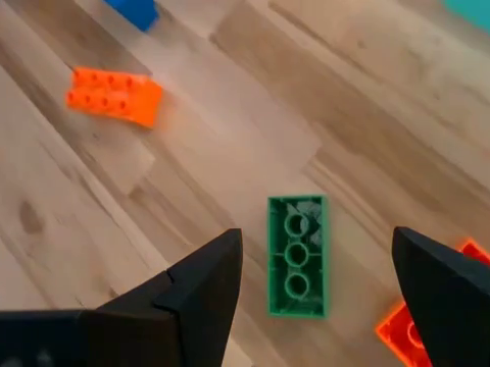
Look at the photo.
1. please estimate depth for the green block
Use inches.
7.6 inches
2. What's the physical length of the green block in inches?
2.7 inches
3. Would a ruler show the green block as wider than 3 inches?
no
